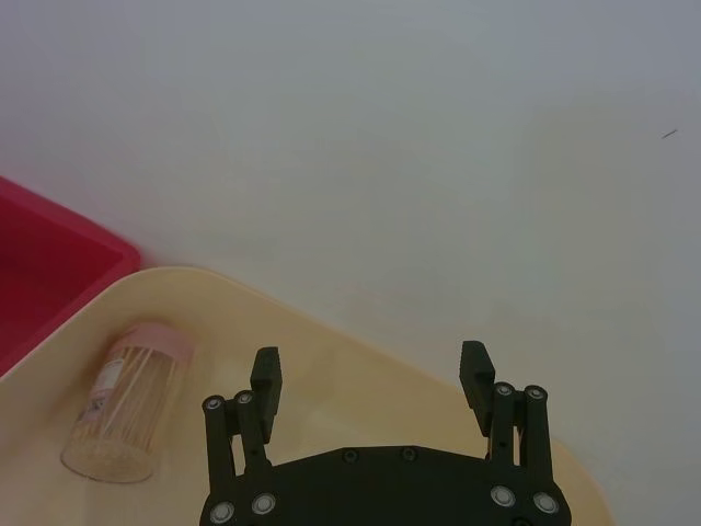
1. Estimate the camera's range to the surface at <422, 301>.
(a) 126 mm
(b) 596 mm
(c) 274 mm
(c)
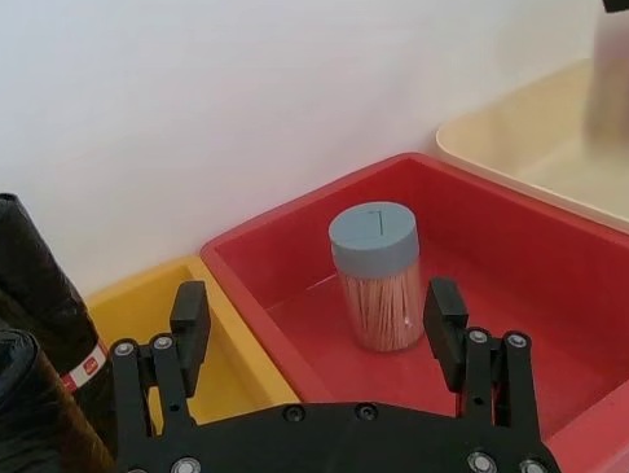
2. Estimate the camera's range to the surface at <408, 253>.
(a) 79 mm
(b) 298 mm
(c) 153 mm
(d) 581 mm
(b)
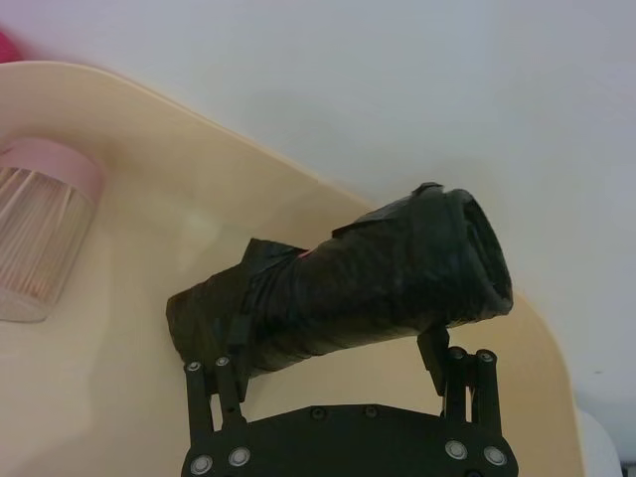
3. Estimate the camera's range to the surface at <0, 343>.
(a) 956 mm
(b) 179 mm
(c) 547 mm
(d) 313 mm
(b)
